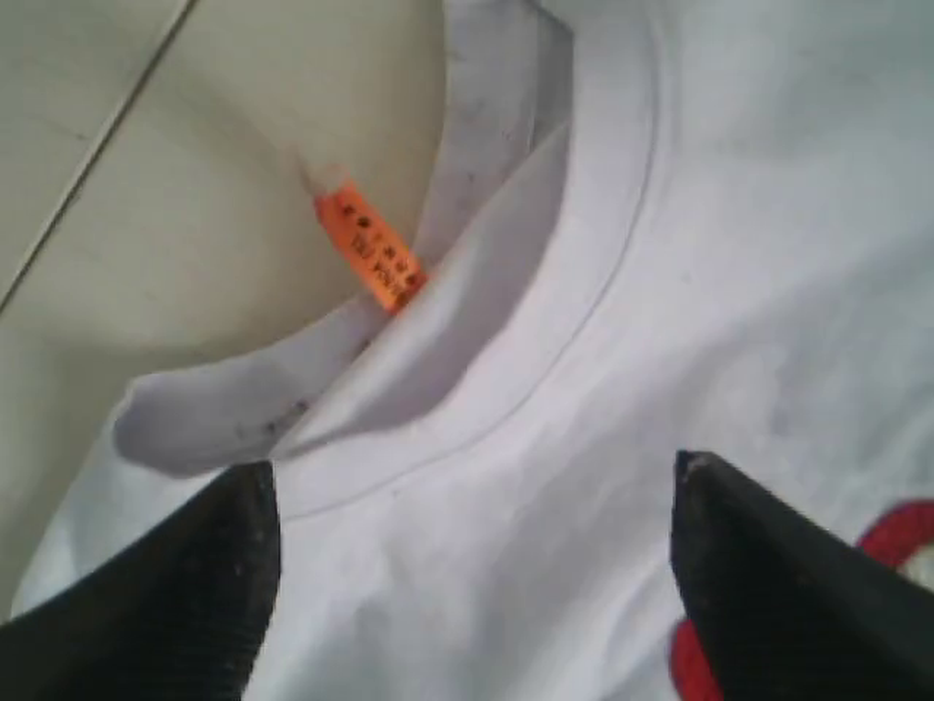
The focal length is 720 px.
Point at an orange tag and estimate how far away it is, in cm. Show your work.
Pixel: (369, 250)
Endpoints: (328, 192), (411, 297)
Size in the image = sqrt((411 - 328)^2 + (297 - 192)^2) = 134 px
Actual size: about 3.4 cm
Distance = focal length * actual size / size in the image = 720 * 3.4 / 134 = 18.3 cm
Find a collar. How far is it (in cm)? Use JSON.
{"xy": [613, 219], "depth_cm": 18.7}
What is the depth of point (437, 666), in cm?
19.6
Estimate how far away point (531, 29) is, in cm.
19.5
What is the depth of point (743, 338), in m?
0.19
